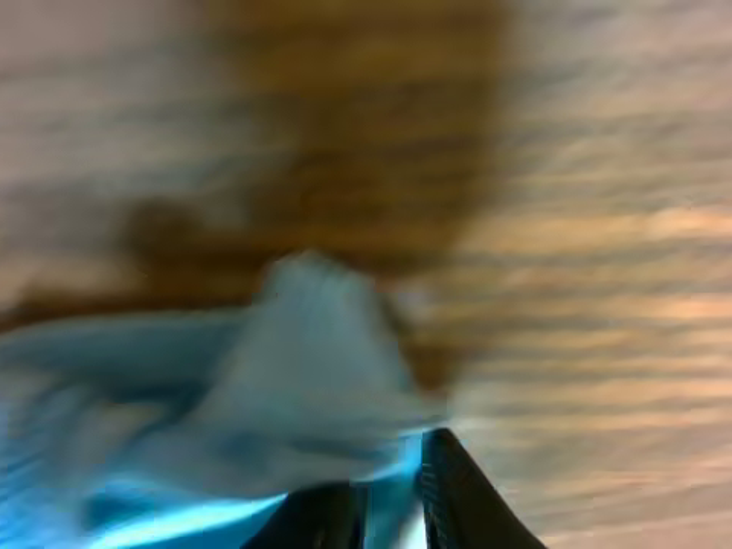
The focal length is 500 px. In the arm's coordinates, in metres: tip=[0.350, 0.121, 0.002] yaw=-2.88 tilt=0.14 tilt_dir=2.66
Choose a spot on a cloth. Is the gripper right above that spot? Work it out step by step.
Cloth: at (115, 432)
Where the gripper would land: (392, 454)
Offset right in the image ~ -0.049 m
Offset up in the image ~ 0.010 m
Image right, in the arm's axes = (cos(yaw), sin(yaw)) = (cos(-2.88), sin(-2.88)) = (-0.966, -0.259)
Image up, in the arm's axes = (-sin(yaw), cos(yaw)) = (0.259, -0.966)
Move = offset right * image right + offset up * image up = -0.049 * (-0.966, -0.259) + 0.010 * (0.259, -0.966) = (0.050, 0.003) m
Goal = tip + move = (0.350, 0.121) + (0.050, 0.003) = (0.400, 0.124) m
Length of the move = sqrt(0.050**2 + 0.003**2) = 0.050 m
Lined up (within 0.02 m)? 0.050 >= 0.02, so no
